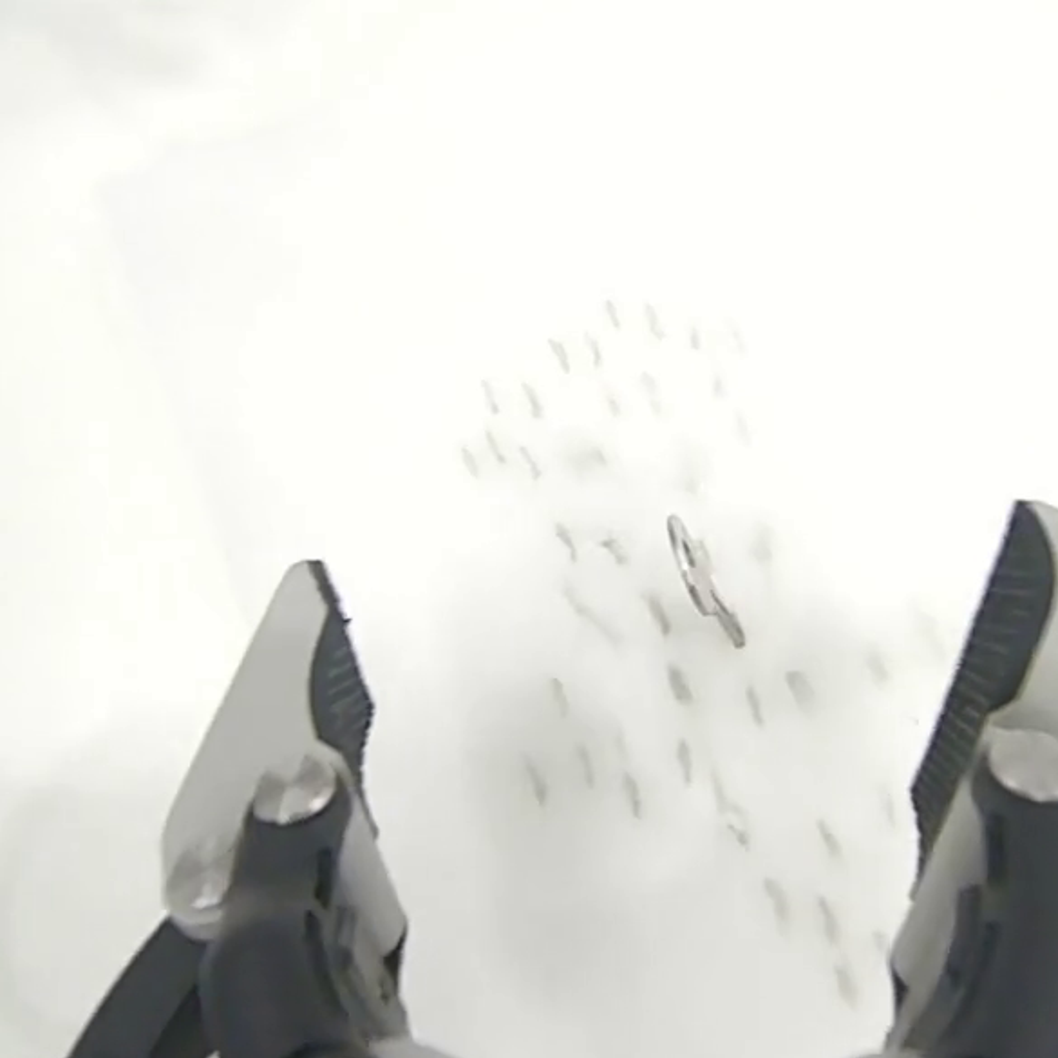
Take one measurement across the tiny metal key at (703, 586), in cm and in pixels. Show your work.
Actual size ≈ 2.9 cm
Endpoints: (672, 516), (729, 643)
Apparent size = √((729 - 672)² + (643 - 516)²) = 139 px
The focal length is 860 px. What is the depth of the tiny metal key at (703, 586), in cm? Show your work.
Distance = focal length · actual size / apparent size = 860 · 2.9 / 139 = 17.9 cm
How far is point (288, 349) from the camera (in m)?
0.184
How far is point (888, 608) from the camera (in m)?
0.177
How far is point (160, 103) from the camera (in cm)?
19.3
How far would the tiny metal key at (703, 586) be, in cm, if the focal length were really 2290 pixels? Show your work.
Distance = focal length · actual size / apparent size = 2290 · 2.9 / 139 = 47.8 cm
